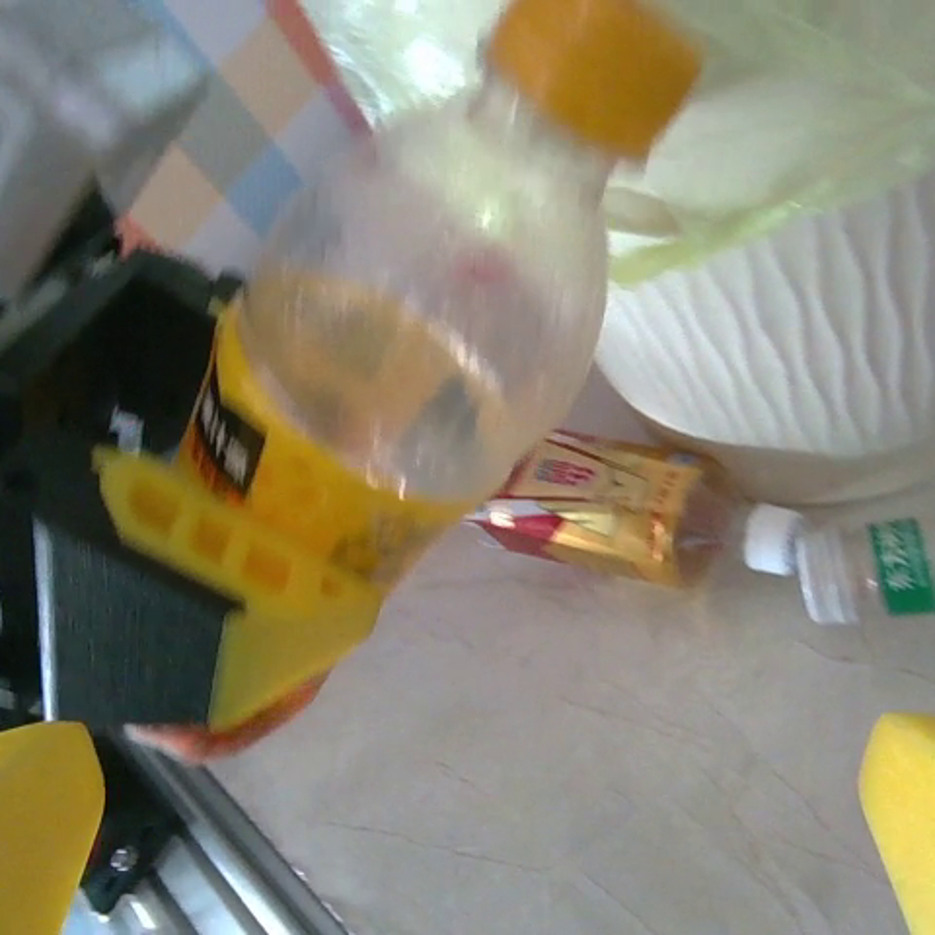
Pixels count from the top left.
1. Towing the orange cap at [593, 59] and the green label at [902, 567] away from the lens together, is the orange cap at [593, 59] the trailing one?
yes
2. If the gold-and-red labelled bottle at [612, 517] slides right in the image, does the sideways gap between it and the green label at [902, 567] get smaller?
yes
3. If a grayscale depth render shows close things white and distant things black, which would be whiter, the orange cap at [593, 59] or the green label at [902, 567]?
the orange cap
4. If the photo were flipped vertically, which side would the green label at [902, 567] be on, left or right?
right
5. Reading the photo row by row from the top, which of the orange cap at [593, 59] or the gold-and-red labelled bottle at [612, 517] would you reach first?
the orange cap
6. Suppose someone pokes the gold-and-red labelled bottle at [612, 517] so it slides right in the picture; does it go away from the centre or toward the centre of the frame?
away from the centre
